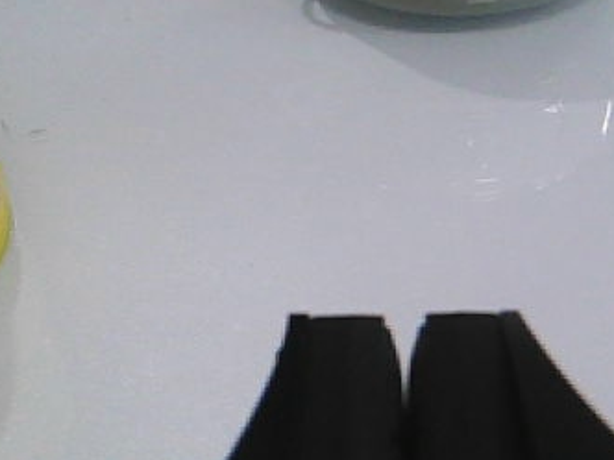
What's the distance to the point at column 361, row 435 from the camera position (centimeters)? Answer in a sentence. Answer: The depth is 9.8 centimetres.
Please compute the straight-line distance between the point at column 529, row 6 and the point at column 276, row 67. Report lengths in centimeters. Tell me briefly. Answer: Straight line: 16.8 centimetres.
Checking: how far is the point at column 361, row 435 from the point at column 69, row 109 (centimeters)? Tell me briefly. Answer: Close to 50.2 centimetres.
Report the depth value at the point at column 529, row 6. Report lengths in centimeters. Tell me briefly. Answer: Looks like 56.7 centimetres.
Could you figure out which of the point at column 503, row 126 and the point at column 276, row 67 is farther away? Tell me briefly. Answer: Farther: the point at column 276, row 67
